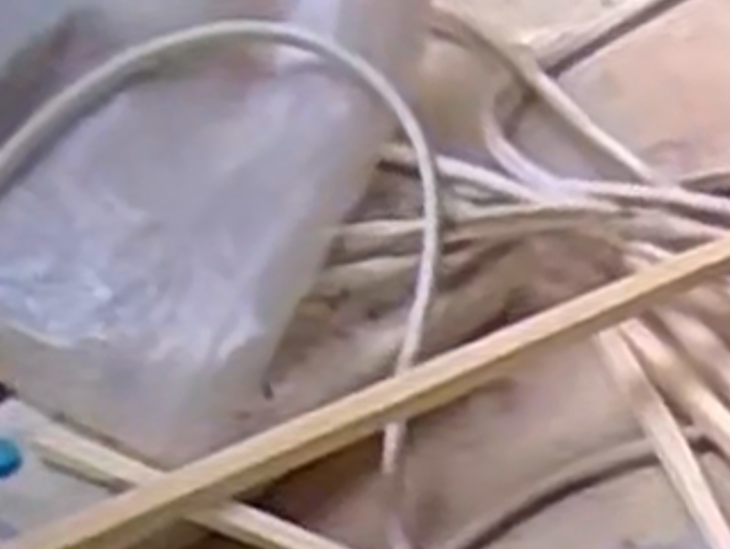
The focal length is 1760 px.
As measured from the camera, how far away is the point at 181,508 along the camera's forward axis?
1.731 feet

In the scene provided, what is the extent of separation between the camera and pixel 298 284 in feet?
1.881

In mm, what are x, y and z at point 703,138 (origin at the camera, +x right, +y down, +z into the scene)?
(133, -53, 706)

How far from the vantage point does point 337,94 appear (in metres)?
0.602

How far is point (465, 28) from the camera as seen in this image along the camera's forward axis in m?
0.747

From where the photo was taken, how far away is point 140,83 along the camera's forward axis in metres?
0.613

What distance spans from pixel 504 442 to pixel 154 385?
0.123 metres

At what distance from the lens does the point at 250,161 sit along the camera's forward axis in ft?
1.934

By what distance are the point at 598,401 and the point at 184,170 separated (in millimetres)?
162

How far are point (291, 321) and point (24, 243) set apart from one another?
0.305ft

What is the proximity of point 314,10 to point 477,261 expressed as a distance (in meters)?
0.108

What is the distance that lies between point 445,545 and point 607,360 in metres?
0.095

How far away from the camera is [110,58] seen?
61.9 cm

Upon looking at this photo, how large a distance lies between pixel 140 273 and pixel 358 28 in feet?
0.471

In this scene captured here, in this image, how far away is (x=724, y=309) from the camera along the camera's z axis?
0.624 metres

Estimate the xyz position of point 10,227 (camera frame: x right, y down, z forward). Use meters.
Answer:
(-0.119, -0.016, 0.584)

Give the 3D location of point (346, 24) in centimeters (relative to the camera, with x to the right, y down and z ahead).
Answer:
(-0.7, -9.1, 64.6)

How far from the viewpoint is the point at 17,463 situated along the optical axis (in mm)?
547
